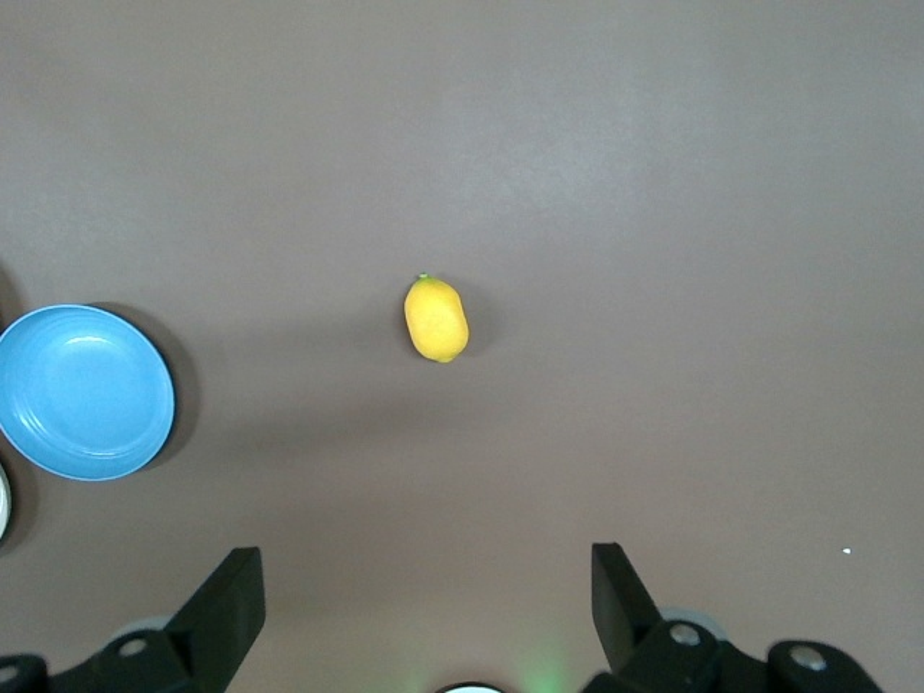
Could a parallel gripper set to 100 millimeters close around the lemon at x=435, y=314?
yep

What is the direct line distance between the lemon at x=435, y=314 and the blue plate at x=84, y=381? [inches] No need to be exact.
approx. 16 inches

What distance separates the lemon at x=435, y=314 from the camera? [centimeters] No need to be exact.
approx. 55 centimeters

